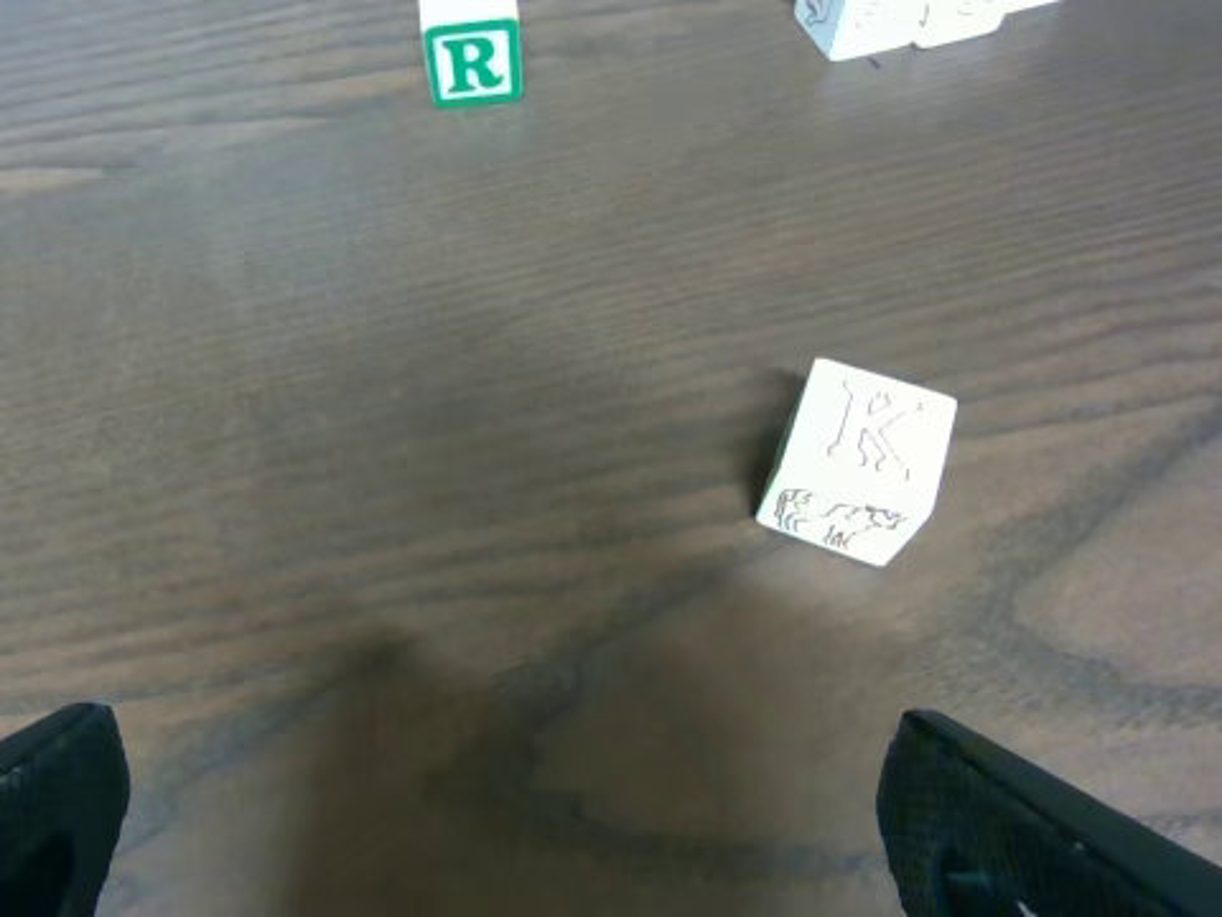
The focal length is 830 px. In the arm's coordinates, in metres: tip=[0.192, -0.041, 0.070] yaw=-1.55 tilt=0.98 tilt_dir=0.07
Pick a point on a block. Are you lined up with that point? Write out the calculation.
Block: at (854, 485)
Where the gripper would land, going straight down: (516, 831)
Offset right in the picture ≈ 0.070 m
Offset up in the picture ≈ 0.063 m
Picture right, in the arm's axes = (cos(yaw), sin(yaw)) = (cos(-1.55), sin(-1.55)) = (0.021, -1.000)
Picture up, in the arm's axes = (-sin(yaw), cos(yaw)) = (1.000, 0.021)
Move = offset right × picture right + offset up × picture up = 0.070 × (0.021, -1.000) + 0.063 × (1.000, 0.021) = (0.064, -0.069) m
Goal = tip + move = (0.192, -0.041) + (0.064, -0.069) = (0.256, -0.110) m
Distance to move = √(0.064² + (-0.069)²) = 0.094 m
Lined up (within 0.02 m)? 0.094 ≥ 0.02, so no
